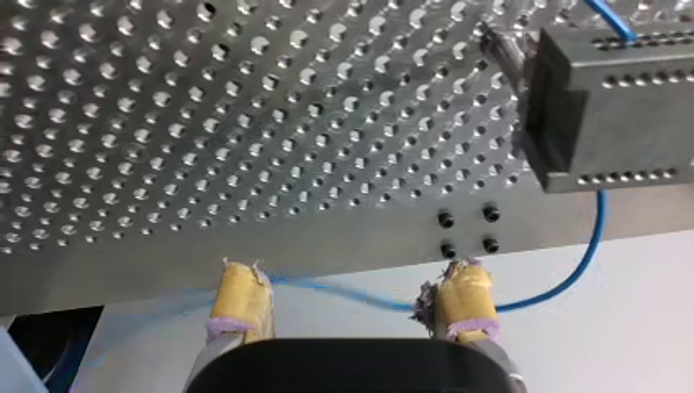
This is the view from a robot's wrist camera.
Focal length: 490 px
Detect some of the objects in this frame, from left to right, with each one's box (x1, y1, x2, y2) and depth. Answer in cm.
- perforated metal plate: [0, 0, 694, 313], 28.5 cm
- black screw: [439, 211, 455, 229], 32.4 cm
- black screw: [440, 242, 457, 259], 34.3 cm
- black screw: [483, 237, 499, 254], 34.4 cm
- black screw: [483, 205, 501, 223], 31.8 cm
- gray metal block: [525, 23, 694, 192], 12.6 cm

